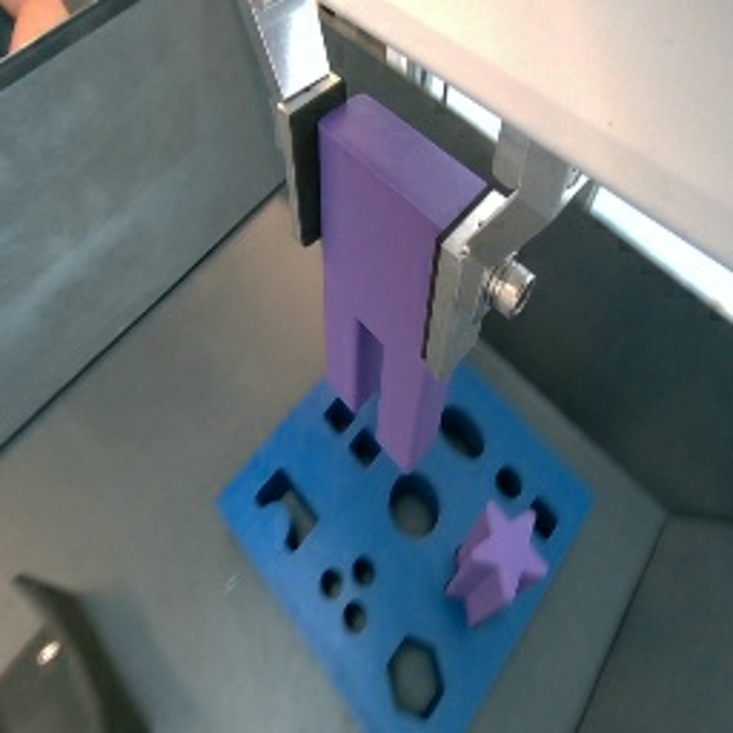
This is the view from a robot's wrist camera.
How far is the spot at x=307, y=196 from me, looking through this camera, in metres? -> 0.151
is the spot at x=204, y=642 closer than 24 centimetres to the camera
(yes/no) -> No.
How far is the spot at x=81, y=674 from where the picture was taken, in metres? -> 0.325
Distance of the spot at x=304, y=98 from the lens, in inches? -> 5.3
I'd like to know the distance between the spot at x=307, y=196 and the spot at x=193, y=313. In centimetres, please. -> 39.7
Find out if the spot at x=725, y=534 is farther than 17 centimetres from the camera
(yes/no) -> Yes.
